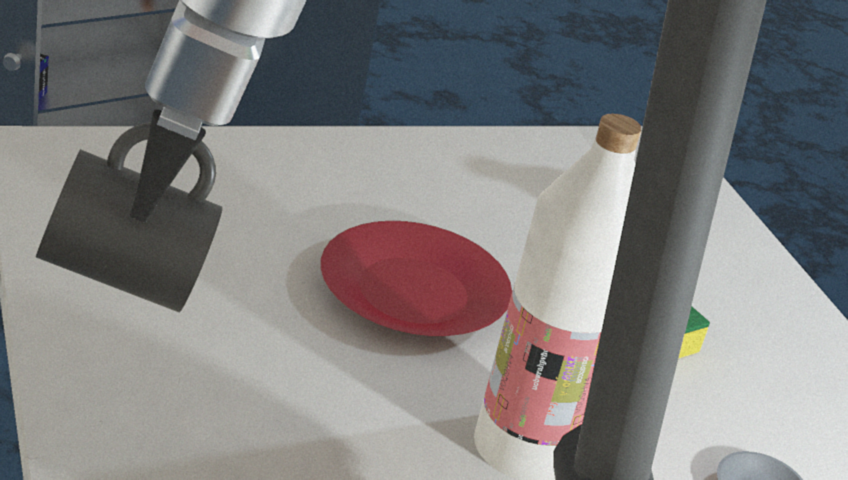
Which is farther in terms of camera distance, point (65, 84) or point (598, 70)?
point (598, 70)

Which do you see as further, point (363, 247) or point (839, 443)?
point (363, 247)

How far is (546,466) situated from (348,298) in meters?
0.255

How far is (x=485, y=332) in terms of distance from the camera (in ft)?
4.285

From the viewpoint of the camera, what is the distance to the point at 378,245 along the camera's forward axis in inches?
54.08

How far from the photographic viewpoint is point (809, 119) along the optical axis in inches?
142.39

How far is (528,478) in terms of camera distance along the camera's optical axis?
3.761 feet

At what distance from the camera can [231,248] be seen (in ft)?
4.405

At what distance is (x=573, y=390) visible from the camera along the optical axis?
1.098 meters

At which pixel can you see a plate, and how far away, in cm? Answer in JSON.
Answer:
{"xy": [416, 278], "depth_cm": 135.1}

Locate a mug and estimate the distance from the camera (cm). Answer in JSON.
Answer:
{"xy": [125, 242], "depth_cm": 81.3}

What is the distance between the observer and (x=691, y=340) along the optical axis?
131.9 centimetres

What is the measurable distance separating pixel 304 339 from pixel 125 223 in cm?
45.1

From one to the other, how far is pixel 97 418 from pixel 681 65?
0.578 meters

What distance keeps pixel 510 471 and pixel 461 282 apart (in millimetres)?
260

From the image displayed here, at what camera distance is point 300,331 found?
1.257 m

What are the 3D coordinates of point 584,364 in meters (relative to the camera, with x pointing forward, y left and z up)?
(1.085, -0.123, -0.095)

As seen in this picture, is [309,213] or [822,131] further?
[822,131]

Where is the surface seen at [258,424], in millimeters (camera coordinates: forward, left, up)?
(1146, 134, -149)
